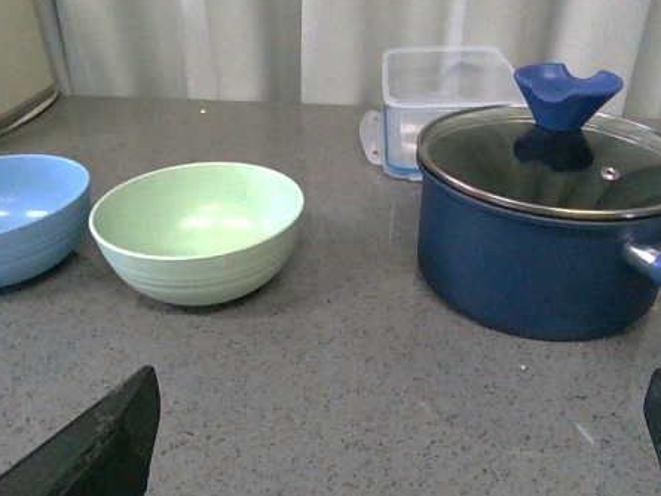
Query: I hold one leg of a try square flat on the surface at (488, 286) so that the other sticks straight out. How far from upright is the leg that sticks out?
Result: About 86 deg
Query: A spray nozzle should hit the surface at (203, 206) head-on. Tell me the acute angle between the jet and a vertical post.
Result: About 64 deg
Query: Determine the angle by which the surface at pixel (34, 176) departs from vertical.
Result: About 22 deg
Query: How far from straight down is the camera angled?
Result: About 59 deg
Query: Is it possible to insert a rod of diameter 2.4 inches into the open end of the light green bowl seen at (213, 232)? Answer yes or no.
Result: Yes
